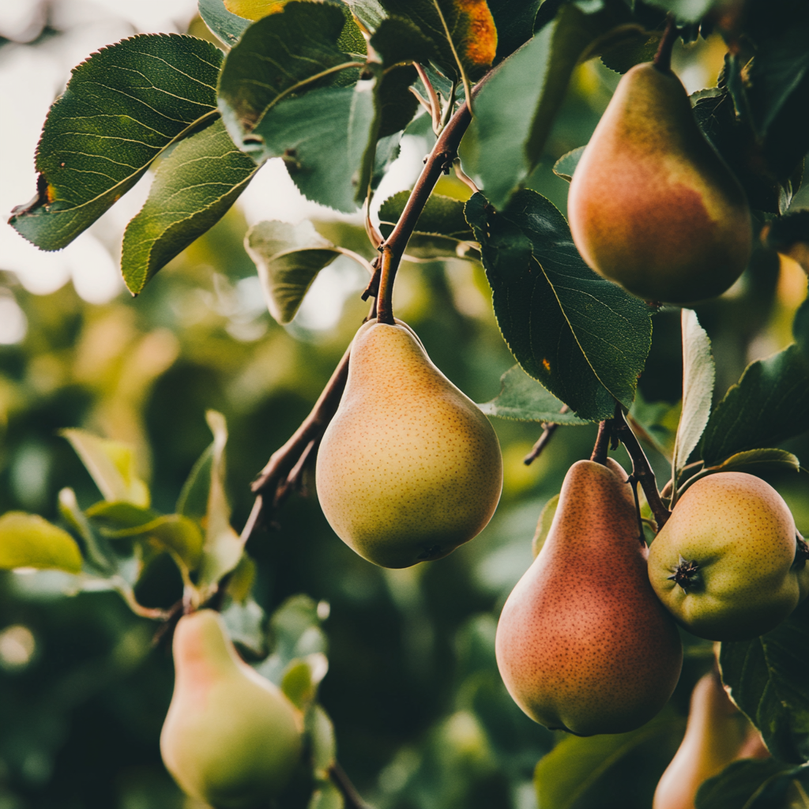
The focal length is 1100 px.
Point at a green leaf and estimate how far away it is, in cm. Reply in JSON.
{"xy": [559, 306], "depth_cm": 38.5}
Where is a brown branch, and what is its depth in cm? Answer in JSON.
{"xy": [641, 469], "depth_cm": 40.9}
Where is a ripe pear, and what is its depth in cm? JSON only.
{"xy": [590, 616], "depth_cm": 37.8}
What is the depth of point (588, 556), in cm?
39.5
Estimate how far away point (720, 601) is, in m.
0.359
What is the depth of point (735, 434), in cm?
42.1
